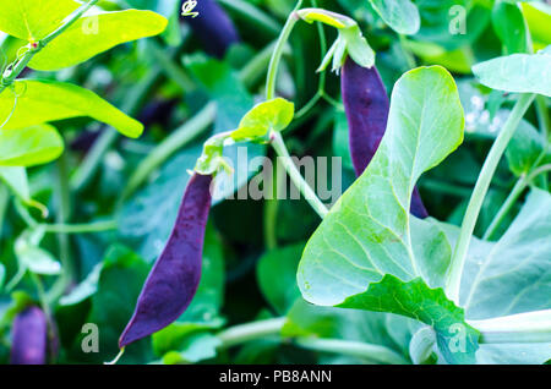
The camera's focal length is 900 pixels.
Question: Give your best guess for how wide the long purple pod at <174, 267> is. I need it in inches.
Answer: 0.7 inches

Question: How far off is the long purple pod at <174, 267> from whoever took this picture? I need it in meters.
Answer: 0.323 meters

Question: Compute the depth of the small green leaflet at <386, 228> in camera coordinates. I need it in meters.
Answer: 0.303 meters

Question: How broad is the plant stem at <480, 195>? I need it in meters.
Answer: 0.004 meters

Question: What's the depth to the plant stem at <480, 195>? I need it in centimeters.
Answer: 31.2 centimeters

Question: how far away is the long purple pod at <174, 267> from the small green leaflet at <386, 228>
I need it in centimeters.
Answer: 7.7 centimeters

